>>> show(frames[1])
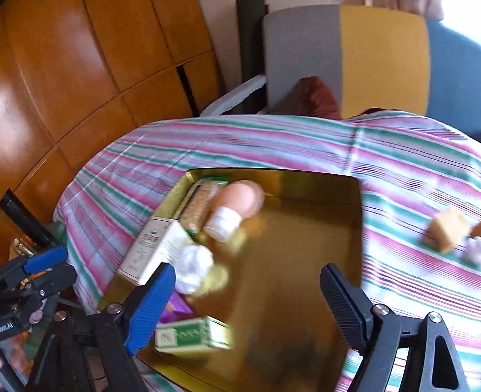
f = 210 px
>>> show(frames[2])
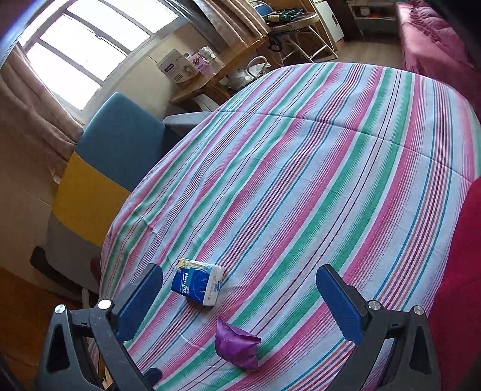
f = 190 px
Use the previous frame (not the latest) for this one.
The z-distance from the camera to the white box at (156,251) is 0.234 metres.
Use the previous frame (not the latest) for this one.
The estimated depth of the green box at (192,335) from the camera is 0.169 metres.
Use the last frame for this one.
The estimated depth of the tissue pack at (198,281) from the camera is 0.215 metres.
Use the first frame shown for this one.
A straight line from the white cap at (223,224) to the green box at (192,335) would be 0.136 metres long.
